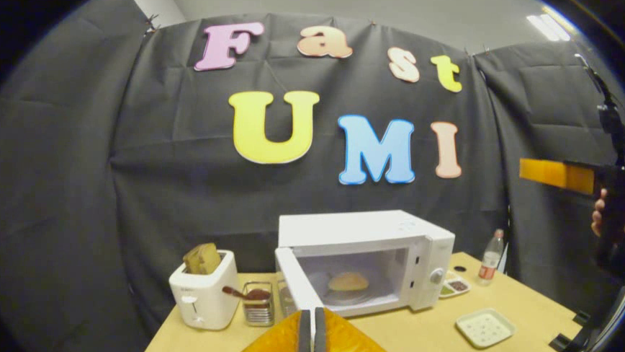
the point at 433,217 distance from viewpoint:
972 mm
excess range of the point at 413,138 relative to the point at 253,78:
128 mm
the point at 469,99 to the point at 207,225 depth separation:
262 mm
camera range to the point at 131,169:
684 mm
